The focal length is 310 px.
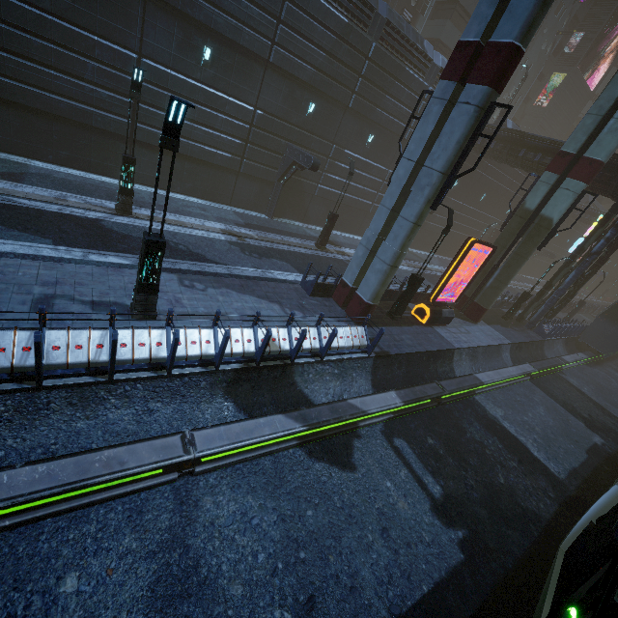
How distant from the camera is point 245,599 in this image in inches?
218

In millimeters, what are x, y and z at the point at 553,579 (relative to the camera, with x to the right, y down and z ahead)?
(4985, 5516, 6293)

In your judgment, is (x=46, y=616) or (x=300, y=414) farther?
(x=300, y=414)

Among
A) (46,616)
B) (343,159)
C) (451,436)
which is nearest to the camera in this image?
(46,616)

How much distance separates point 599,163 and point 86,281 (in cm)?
2277

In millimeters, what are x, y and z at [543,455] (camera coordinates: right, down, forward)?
(9627, 6014, 12703)

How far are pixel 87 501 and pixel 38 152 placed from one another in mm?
17048

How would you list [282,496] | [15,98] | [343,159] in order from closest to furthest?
[282,496], [15,98], [343,159]

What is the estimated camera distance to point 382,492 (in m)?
8.39

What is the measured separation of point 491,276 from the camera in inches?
750

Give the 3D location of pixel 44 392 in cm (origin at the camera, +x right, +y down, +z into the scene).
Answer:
(-533, 169, 623)

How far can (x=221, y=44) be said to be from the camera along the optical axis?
15750 millimetres

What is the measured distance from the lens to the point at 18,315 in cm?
734

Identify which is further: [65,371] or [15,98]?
[15,98]

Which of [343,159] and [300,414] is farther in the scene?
[343,159]

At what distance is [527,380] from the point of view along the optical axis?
60.4 ft

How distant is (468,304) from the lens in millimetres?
20109

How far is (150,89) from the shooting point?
1532 cm

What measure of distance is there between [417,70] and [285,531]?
27.6m

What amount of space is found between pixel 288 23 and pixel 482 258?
16.1 meters

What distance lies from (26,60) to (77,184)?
503 cm

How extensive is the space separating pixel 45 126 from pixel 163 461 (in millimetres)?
17148

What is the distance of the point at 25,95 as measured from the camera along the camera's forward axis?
44.3 ft
